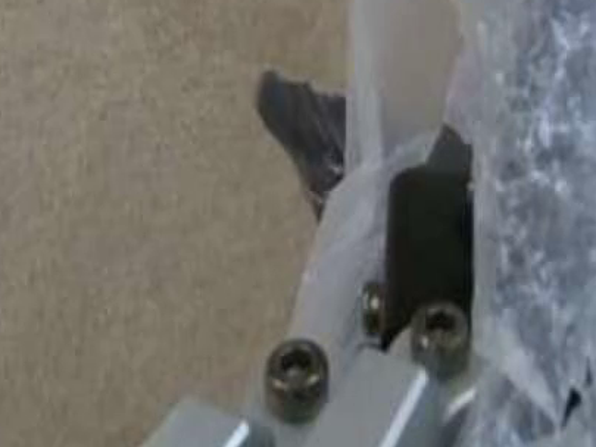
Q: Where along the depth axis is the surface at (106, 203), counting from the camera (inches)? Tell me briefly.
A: The surface at (106, 203) has a depth from the camera of 15 in.
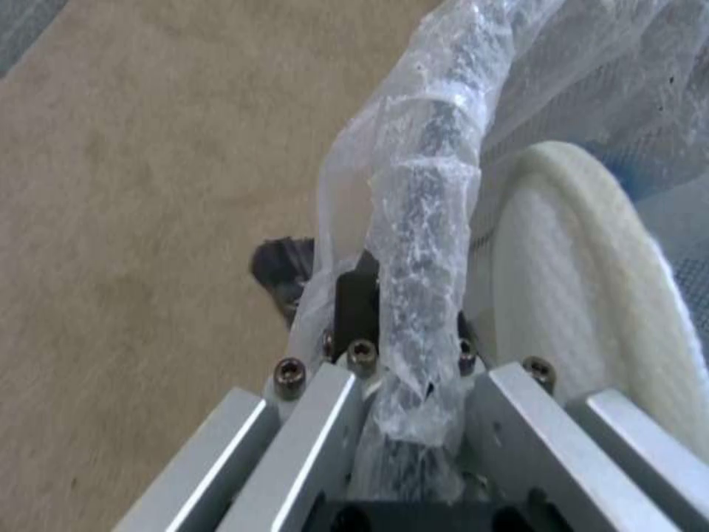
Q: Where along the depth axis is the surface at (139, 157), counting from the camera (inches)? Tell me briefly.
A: The surface at (139, 157) has a depth from the camera of 21 in.
